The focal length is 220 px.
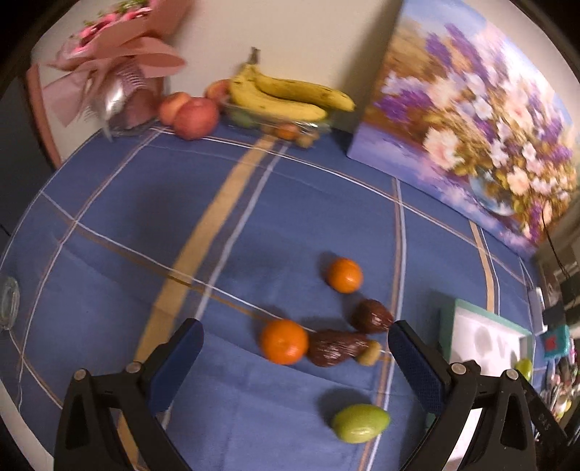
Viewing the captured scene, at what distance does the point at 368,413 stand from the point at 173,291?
21.0 cm

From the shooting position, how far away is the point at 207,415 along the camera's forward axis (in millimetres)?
145

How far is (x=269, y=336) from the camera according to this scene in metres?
0.168

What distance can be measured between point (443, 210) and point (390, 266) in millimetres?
207

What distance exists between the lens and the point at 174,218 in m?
0.231

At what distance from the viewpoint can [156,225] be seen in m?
0.222

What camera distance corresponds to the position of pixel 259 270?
0.728 feet

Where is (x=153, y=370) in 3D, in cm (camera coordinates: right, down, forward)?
(-5.0, 4.2, 6.1)

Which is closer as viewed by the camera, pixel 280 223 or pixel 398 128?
pixel 280 223

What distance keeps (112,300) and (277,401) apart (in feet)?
0.631

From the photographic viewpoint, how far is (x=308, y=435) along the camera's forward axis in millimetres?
151

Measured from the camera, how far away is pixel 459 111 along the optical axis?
8.99 inches

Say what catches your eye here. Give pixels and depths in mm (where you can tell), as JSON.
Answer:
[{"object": "pink wrapped bouquet", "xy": [116, 65]}, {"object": "green fruit", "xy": [361, 423], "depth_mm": 138}, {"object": "flower painting", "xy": [471, 120]}, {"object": "small tan fruit", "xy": [369, 354], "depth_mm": 182}]

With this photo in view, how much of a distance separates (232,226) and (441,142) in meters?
0.357

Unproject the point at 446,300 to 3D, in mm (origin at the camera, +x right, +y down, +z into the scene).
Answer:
(208, 62, 246)

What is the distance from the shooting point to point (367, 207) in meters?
0.295

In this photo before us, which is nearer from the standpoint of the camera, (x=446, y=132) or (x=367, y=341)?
(x=367, y=341)

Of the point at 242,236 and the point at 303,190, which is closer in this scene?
the point at 242,236
